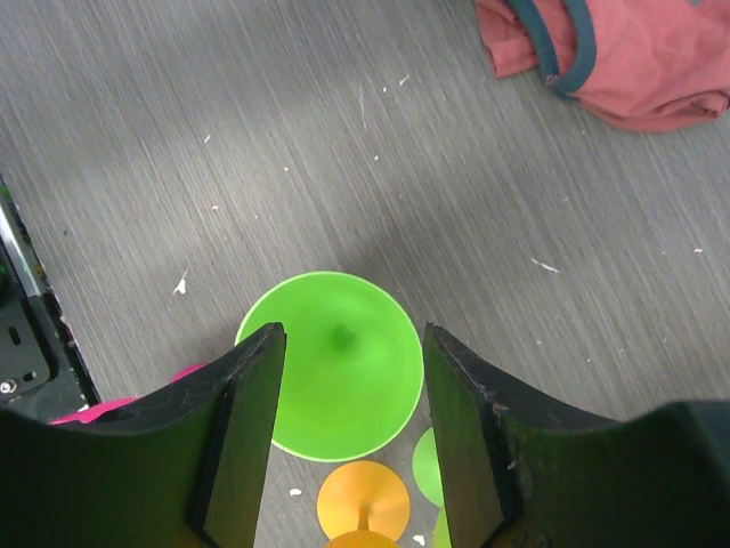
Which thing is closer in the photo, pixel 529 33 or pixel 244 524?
pixel 244 524

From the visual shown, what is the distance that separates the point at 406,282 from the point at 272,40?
0.740ft

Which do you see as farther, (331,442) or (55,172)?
(55,172)

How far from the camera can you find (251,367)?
0.340ft

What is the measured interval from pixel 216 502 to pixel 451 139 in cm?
33.4

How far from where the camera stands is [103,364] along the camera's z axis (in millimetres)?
365

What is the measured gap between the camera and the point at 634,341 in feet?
1.166

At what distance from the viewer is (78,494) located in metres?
0.046

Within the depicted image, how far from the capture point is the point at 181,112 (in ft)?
1.197

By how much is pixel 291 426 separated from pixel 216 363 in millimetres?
118

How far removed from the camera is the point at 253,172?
0.363 metres

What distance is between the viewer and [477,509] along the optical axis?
8.1 centimetres

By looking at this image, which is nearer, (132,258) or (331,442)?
(331,442)

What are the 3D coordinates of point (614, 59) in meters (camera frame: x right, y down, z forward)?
(0.185, -0.159, 0.322)

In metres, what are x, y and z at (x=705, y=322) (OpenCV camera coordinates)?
(0.277, 0.035, 0.354)

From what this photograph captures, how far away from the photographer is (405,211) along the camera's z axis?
360 millimetres

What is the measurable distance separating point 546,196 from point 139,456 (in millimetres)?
363
